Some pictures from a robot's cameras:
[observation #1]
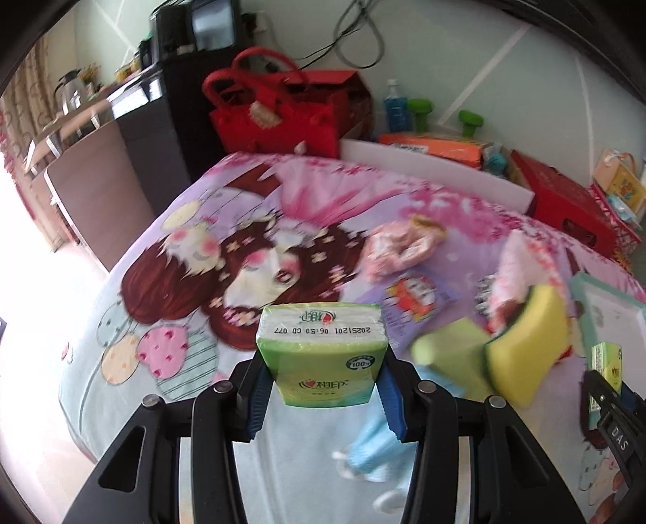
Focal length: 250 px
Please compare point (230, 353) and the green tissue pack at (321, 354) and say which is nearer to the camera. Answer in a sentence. The closer one is the green tissue pack at (321, 354).
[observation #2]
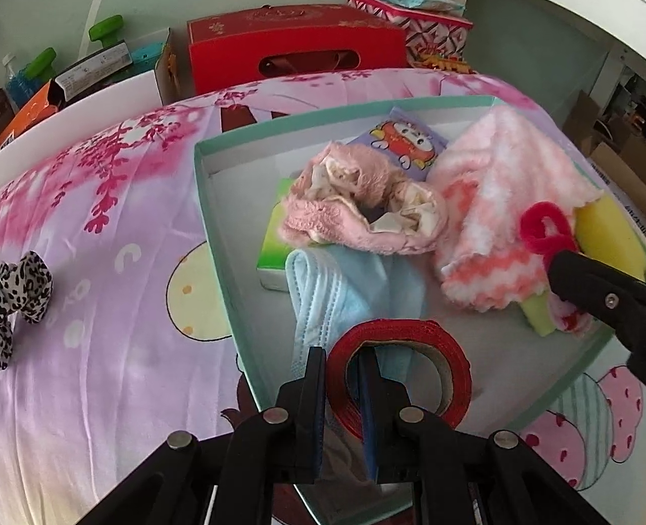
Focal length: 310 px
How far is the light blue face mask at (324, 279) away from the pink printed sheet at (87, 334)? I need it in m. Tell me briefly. Straight line: 0.147m.
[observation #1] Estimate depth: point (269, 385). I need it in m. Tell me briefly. Roughly 0.097m from the viewpoint.
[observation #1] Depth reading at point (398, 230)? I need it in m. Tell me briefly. 0.241m.
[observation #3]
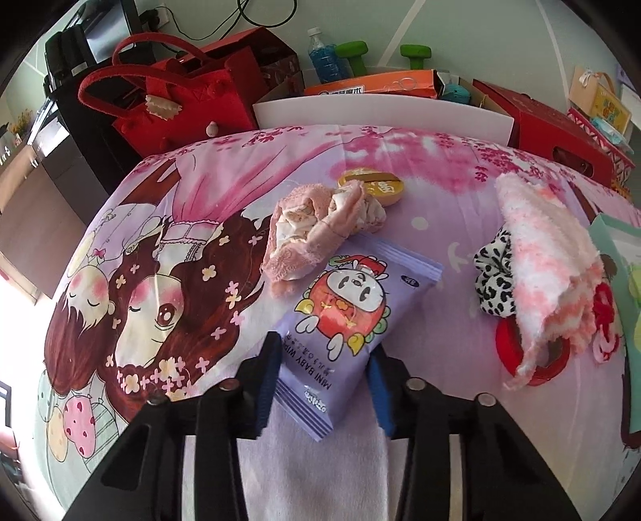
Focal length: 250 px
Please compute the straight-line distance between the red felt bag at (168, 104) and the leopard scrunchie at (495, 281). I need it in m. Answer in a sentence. That's roughly 0.470m.
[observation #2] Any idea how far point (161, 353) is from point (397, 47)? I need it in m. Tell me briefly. Best guess: 0.510m.
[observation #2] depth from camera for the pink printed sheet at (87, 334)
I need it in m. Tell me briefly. Looks like 0.141m.
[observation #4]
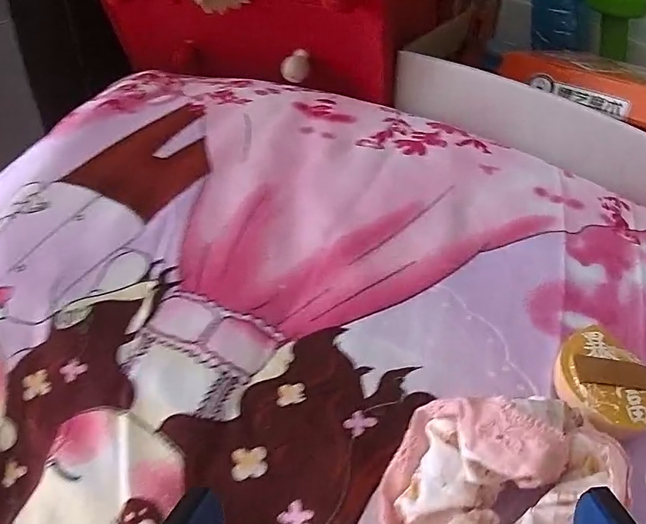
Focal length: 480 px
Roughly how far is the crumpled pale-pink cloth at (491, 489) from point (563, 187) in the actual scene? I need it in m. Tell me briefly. Roughly 0.215m in a straight line.
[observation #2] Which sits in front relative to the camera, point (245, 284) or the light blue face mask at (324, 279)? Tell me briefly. The light blue face mask at (324, 279), I think.
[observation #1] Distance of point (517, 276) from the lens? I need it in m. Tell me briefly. Looks like 0.172m.
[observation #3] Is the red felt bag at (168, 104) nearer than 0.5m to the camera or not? Yes.
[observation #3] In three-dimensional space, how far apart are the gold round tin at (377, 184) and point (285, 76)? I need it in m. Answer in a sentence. My estimate is 0.443m.
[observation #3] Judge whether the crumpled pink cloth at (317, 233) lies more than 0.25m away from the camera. No.
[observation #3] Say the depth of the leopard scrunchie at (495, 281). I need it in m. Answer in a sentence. I'd say 0.110m.
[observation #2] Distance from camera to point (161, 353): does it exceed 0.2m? No.
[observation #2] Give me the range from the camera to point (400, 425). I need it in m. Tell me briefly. Roughly 0.073m.
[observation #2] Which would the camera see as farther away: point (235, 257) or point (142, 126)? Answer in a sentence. The more distant is point (142, 126).
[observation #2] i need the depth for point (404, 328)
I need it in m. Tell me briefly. Roughly 0.114m from the viewpoint.
